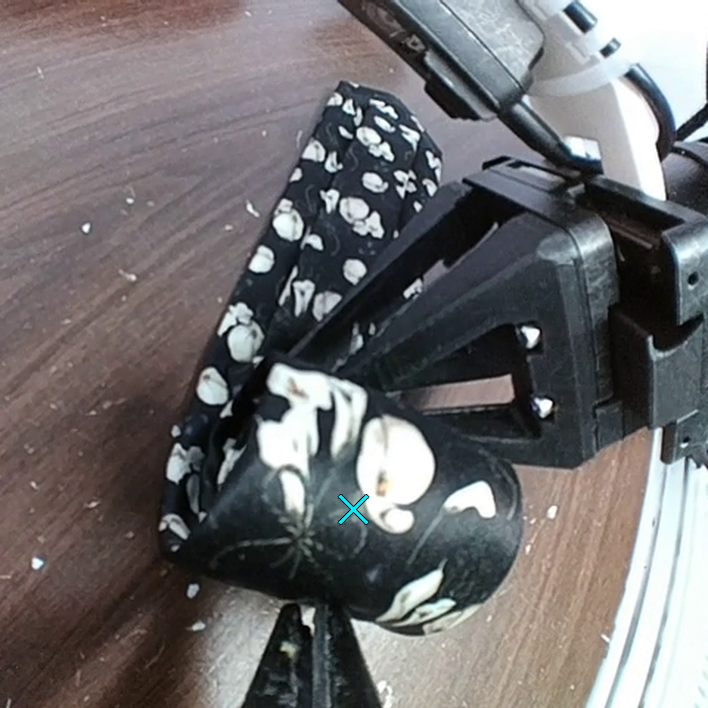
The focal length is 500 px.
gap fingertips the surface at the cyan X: 3 centimetres.
